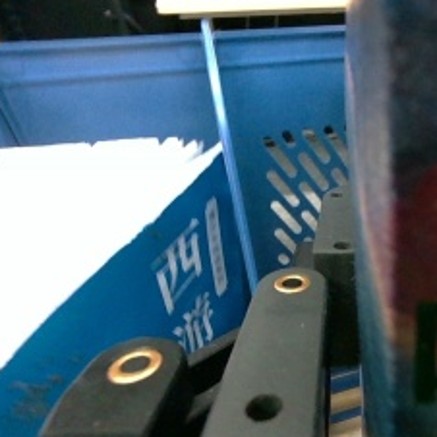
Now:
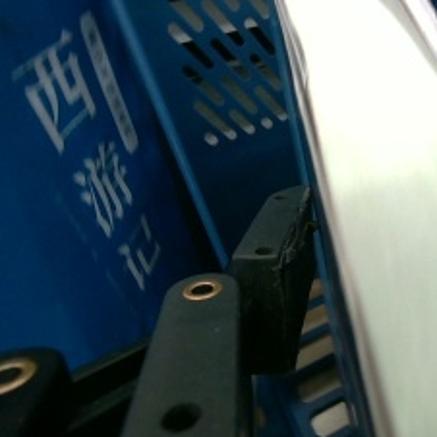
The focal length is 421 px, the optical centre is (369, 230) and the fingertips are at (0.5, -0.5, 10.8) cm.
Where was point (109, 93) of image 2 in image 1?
[213, 253]
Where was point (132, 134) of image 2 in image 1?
[223, 280]
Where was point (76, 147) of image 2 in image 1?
[181, 305]
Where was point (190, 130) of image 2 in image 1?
[268, 255]
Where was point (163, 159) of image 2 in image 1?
[242, 294]
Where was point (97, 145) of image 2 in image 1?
[196, 298]
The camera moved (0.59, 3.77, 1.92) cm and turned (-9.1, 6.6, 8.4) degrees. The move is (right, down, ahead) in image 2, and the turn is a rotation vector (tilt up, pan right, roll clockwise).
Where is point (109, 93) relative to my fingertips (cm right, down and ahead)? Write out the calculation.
In image 1: (213, 253)
Lens distortion: small
Without the rotation = (213, 253) rotated by (9.1, -6.6, -8.4) degrees = (156, 213)
Disparity in y = 213 − 93 = 120 px
Pixels from centre = 213 − 230 = -17 px
Depth = (focal length × move down − pixels from centre × move ahead) ÷ disparity = (421 × 3.77 − (-17) × 1.92) ÷ 120 = (1587.17 − (-32.64)) ÷ 120 = 1619.81 ÷ 120 = 13.5 cm
Right of the camera = (x − centre x) × depth ÷ focal length = (109 − 369) × 13.5 ÷ 421 = -8.3 cm
Down from the camera = (y − centre y) × depth ÷ focal length = (93 − 230) × 13.5 ÷ 421 = -4.4 cm
From the fingertips = (right, down, depth) − fingertips = (-8.3, -4.4, 13.5) − (0.5, -0.5, 10.8) = (-8.8, -3.9, 2.7) cm
Between the fingers? no
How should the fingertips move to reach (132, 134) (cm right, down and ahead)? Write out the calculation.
In image 1: (223, 280)
Lens distortion: small
Without the rotation = (223, 280) rotated by (9.1, -6.6, -8.4) degrees = (173, 239)
Disparity in y = 239 − 134 = 105 px
Pixels from centre = 239 − 230 = 9 px
Depth = (focal length × move down − pixels from centre × move ahead) ÷ disparity = (421 × 3.77 − 9 × 1.92) ÷ 105 = (1587.17 − 17.28) ÷ 105 = 1569.89 ÷ 105 = 15.0 cm
Right of the camera = (x − centre x) × depth ÷ focal length = (132 − 369) × 15.0 ÷ 421 = -8.4 cm
Down from the camera = (y − centre y) × depth ÷ focal length = (134 − 230) × 15.0 ÷ 421 = -3.4 cm
From the fingertips = (right, down, depth) − fingertips = (-8.4, -3.4, 15.0) − (0.5, -0.5, 10.8) = (-8.9, -2.9, 4.2) cm
Between the fingers? no
